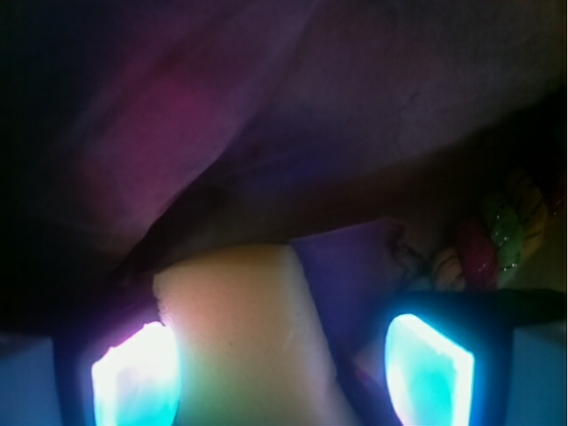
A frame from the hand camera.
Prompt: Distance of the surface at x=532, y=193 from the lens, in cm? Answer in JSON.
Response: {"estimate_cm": 7.4}

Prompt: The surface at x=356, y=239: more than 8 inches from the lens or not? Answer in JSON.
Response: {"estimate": false}

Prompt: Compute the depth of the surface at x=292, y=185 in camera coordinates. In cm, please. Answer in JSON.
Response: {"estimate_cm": 8.1}

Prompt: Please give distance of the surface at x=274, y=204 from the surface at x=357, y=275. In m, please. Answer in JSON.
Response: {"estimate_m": 0.032}

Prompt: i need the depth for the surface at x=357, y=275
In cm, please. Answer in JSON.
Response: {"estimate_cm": 8.5}

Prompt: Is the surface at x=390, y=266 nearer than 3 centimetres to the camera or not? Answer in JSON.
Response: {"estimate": false}

